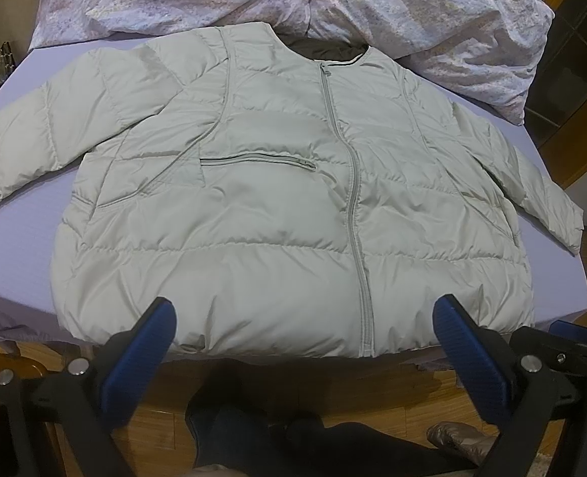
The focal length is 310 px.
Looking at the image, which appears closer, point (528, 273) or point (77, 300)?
point (77, 300)

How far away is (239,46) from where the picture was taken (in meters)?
0.431

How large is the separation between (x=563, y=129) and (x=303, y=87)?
1.464 m

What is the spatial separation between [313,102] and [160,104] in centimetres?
21.2

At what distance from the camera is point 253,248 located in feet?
0.955

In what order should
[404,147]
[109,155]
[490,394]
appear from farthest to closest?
[404,147] → [109,155] → [490,394]

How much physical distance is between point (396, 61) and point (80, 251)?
0.663m

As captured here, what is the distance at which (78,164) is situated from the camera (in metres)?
0.310

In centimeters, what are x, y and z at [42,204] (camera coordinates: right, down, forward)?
(-30.1, -3.4, 27.9)

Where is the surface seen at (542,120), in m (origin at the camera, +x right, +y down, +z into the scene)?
(1.154, -0.523, 1.007)

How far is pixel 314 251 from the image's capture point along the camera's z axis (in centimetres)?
30.0

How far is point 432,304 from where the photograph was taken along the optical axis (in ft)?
0.941

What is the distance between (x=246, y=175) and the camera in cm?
31.1

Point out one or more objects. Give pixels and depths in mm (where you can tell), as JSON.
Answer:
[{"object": "lavender tabletop", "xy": [5, 282]}, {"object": "pale puffer jacket", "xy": [268, 213], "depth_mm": 305}]

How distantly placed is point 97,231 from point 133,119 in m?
0.151

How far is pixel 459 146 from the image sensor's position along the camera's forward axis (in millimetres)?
433

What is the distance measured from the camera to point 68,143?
0.987ft

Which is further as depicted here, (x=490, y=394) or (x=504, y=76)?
(x=504, y=76)
